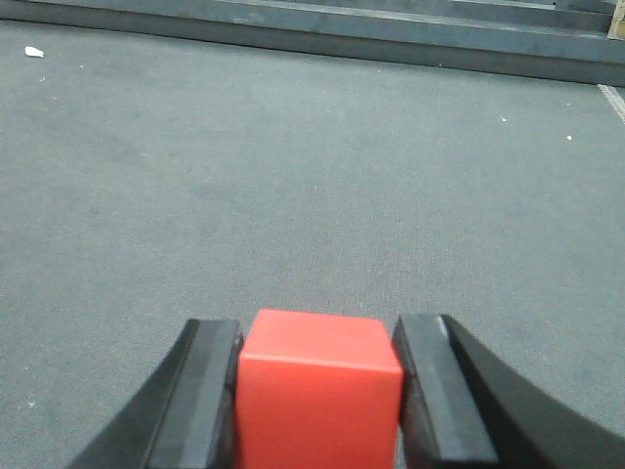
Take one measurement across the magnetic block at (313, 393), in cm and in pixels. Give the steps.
Real size ≈ 3.2 cm
Endpoints: (237, 387), (400, 400)
Size in pixels = √((400 - 237)² + (400 - 387)²) = 164 px
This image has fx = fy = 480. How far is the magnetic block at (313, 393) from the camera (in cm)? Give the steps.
Depth = focal length · real size / size in pixels = 480 · 3.2 / 164 = 9.4 cm
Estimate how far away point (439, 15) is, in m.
1.051
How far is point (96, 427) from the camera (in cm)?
35.1
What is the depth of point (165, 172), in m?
0.609
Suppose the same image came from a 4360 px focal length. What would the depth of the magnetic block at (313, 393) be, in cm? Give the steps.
Depth = focal length · real size / size in pixels = 4360 · 3.2 / 164 = 85.1 cm
